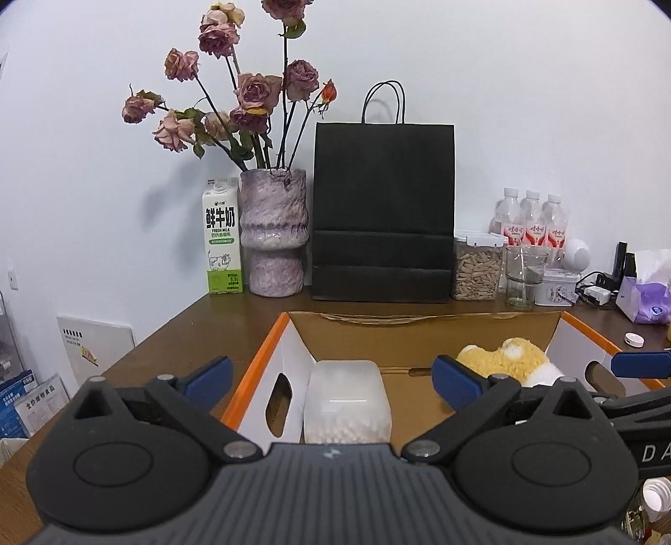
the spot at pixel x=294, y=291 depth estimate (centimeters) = 61.0
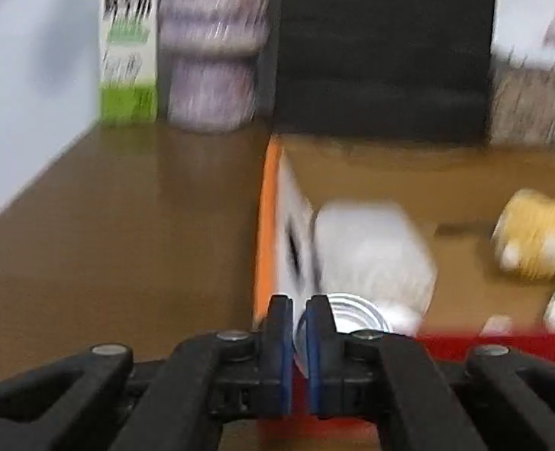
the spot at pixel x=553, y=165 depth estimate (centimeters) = 42.5
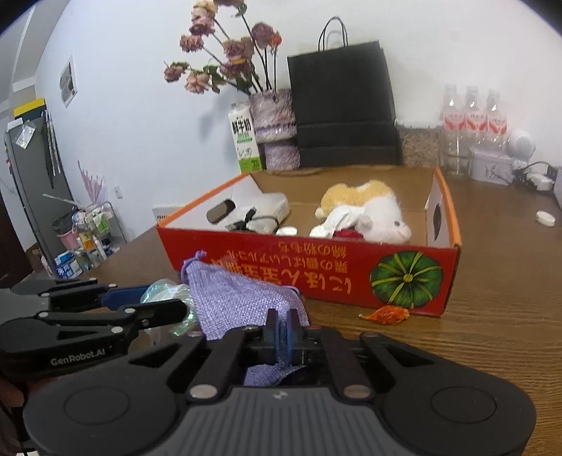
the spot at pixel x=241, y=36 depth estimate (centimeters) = 63.0
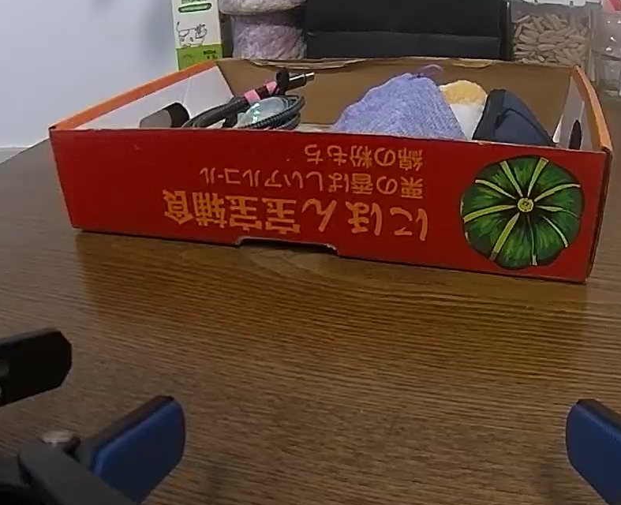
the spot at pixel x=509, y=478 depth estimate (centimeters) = 17.8
